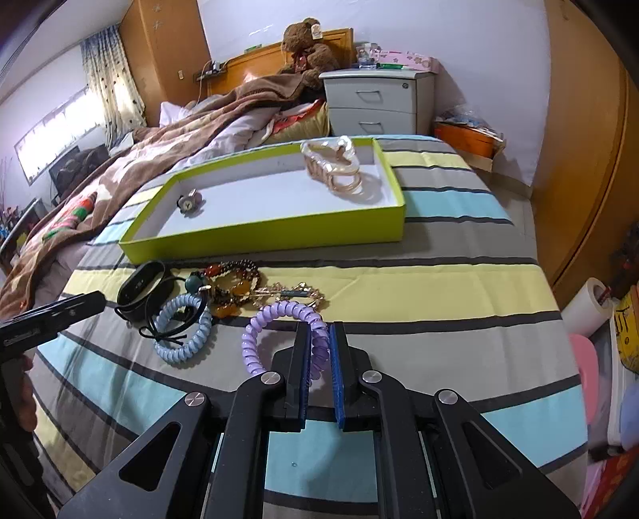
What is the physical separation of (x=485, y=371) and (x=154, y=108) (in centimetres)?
271.5

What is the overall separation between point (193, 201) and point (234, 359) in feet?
0.66

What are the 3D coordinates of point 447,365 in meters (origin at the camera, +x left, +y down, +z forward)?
(-0.072, 0.054, 0.115)

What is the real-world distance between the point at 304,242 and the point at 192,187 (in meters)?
0.23

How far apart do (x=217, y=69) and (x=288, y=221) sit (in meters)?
2.15

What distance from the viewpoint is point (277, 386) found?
72 millimetres

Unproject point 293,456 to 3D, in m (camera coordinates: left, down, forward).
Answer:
(0.012, 0.094, 0.096)

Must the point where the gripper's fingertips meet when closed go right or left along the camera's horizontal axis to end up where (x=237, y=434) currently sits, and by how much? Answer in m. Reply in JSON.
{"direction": "left", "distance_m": 0.022}

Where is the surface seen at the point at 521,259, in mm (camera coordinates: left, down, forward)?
(-166, -7, 149)

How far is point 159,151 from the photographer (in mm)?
827

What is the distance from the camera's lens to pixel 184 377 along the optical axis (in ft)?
0.43

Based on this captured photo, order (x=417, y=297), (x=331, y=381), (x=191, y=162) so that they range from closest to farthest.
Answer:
(x=331, y=381)
(x=417, y=297)
(x=191, y=162)

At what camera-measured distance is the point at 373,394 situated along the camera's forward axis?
70 millimetres

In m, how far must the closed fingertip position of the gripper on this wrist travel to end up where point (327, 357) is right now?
0.01

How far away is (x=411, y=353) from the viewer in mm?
125

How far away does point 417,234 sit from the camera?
0.18 meters

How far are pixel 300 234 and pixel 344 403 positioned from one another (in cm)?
13.1

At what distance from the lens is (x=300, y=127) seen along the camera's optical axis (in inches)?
34.71

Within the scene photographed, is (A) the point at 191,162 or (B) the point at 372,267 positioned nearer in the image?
(B) the point at 372,267

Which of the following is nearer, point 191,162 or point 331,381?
point 331,381

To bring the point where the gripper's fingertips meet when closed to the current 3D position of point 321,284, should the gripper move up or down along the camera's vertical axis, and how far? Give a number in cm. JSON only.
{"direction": "up", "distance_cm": 2.5}

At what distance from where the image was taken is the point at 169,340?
139 millimetres

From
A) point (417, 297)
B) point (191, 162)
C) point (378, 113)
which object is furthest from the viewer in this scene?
point (378, 113)

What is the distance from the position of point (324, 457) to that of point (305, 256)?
0.14 m

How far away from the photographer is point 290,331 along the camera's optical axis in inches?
5.76

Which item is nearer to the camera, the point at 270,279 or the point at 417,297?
the point at 417,297

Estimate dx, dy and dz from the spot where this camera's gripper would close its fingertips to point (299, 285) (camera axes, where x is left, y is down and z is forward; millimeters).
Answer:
(14, -25, 38)
